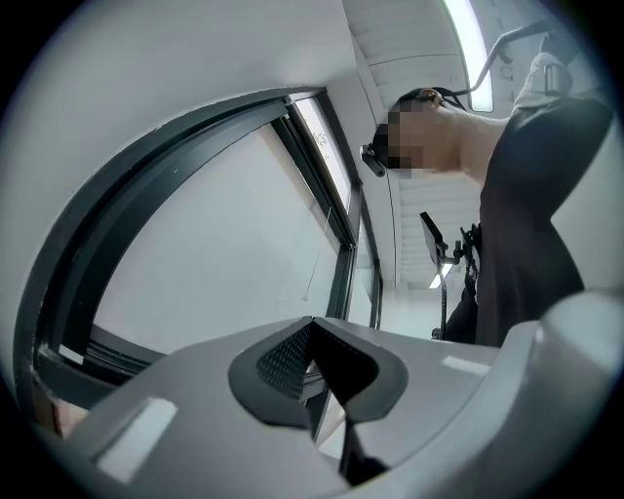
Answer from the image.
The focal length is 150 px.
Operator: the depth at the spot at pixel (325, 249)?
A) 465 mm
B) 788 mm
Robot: B
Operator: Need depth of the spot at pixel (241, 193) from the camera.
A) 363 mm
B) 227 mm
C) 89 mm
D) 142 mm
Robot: A
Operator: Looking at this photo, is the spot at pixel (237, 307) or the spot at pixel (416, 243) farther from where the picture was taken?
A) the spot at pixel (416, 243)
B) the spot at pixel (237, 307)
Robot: A
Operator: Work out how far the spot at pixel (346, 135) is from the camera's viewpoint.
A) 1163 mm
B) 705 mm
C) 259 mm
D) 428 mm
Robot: A
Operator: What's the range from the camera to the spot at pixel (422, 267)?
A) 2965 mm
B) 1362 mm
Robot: A
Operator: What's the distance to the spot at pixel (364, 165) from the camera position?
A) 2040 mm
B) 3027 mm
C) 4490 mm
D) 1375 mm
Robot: D
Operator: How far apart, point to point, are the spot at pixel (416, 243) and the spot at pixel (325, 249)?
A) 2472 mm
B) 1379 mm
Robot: A
